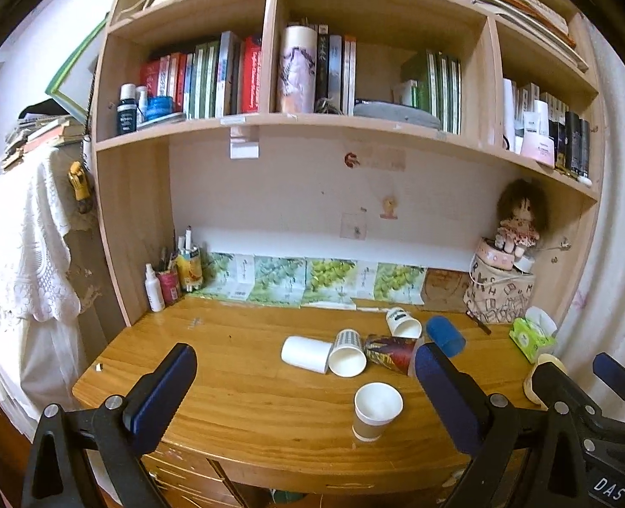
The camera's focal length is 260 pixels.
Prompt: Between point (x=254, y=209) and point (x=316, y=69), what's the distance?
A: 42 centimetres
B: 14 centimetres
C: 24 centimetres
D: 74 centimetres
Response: A

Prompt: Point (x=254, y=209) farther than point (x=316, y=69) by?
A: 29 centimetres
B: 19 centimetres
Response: A

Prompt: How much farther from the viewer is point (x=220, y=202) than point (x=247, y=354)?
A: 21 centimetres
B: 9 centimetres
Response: A

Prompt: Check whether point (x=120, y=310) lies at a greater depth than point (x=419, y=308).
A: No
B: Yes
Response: A

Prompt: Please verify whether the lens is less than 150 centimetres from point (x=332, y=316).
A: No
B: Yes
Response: B

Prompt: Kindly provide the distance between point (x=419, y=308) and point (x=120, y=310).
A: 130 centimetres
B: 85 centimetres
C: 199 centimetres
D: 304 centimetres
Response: B

